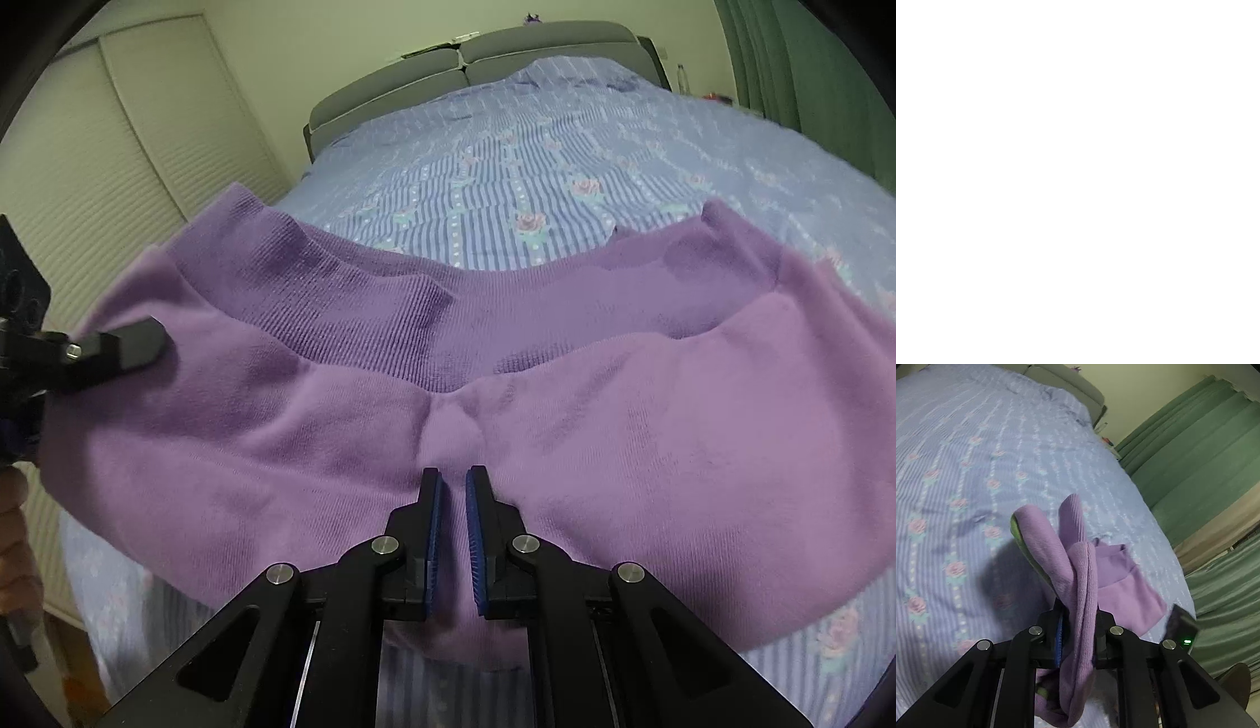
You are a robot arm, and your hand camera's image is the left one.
### Between the purple garment seen at (616, 404) and the bed seen at (560, 139), which is nearer the lens?
The purple garment sits closer.

### depth of point (491, 230)
Answer in centimetres.
About 21.2 centimeters from the camera.

### From the viewpoint of this shot, is point (329, 150) under 250 centimeters away? (Y/N)
Y

